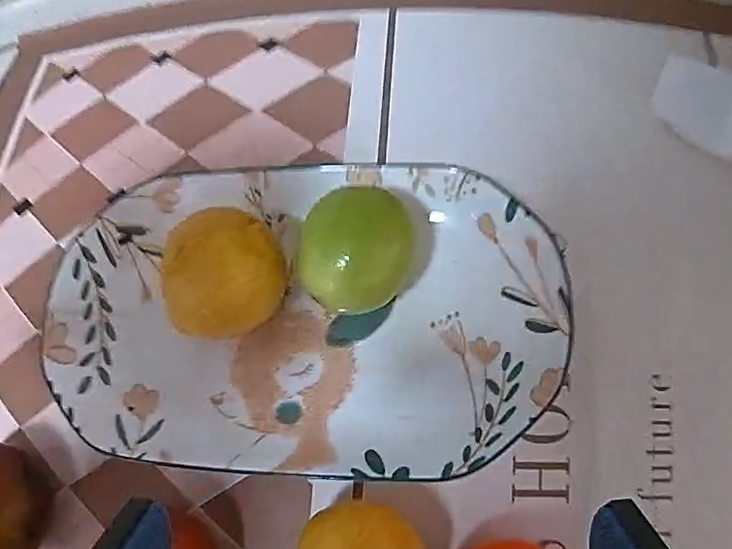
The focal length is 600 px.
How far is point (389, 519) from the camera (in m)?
0.239
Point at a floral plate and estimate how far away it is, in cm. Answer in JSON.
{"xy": [478, 403], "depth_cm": 27.6}
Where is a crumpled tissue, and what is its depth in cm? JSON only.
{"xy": [711, 113], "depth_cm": 30.9}
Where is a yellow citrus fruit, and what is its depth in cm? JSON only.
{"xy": [223, 270], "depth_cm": 25.6}
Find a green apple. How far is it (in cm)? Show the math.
Location: (357, 250)
Endpoints: (352, 315), (363, 186)
Apparent size = √((363 − 352)² + (315 − 186)²) = 129 px
True size ≈ 5.9 cm
Distance = focal length × true size / apparent size = 600 × 5.9 / 129 = 27.4 cm
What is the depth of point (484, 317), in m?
0.291
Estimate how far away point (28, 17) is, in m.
0.387
